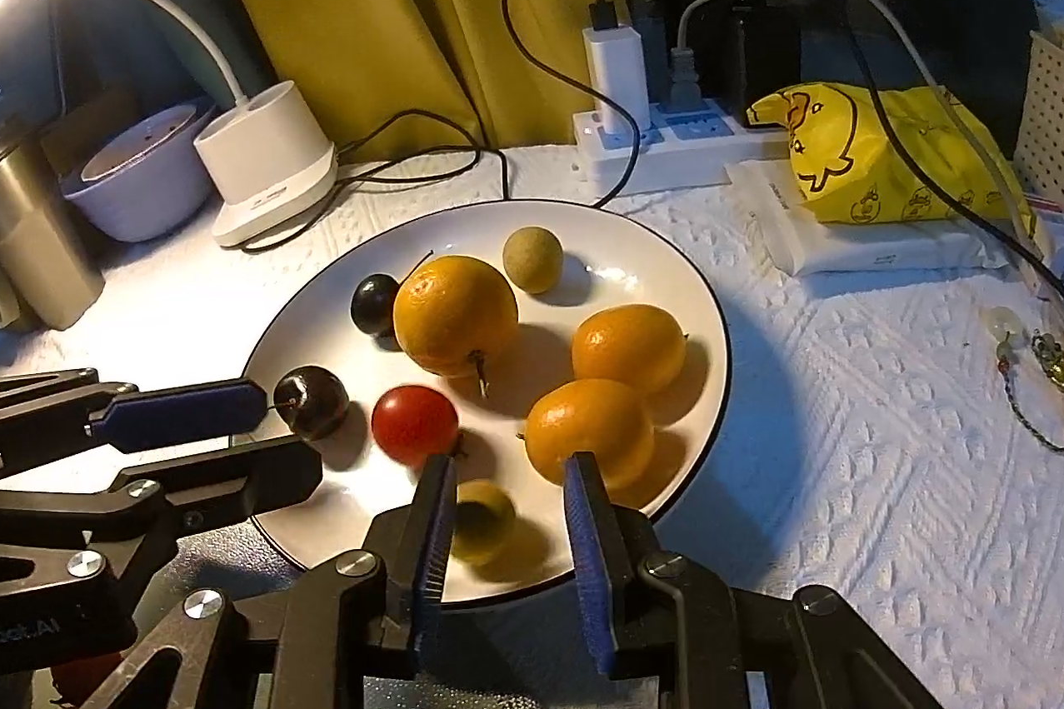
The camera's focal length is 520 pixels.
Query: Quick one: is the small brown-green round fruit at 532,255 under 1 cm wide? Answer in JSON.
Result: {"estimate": false}
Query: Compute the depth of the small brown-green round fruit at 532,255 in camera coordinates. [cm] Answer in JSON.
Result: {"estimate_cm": 20.5}
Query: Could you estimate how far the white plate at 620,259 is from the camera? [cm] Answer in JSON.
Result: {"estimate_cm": 20.4}
